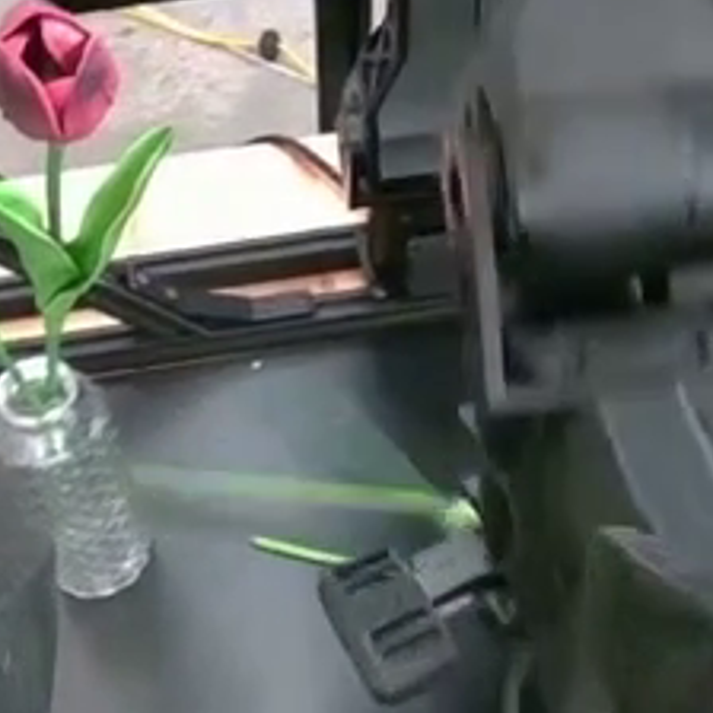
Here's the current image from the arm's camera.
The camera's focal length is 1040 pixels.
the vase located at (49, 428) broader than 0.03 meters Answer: Yes
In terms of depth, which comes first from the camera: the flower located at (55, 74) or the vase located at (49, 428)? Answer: The flower
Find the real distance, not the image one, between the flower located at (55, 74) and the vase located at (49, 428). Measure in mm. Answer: 182 millimeters
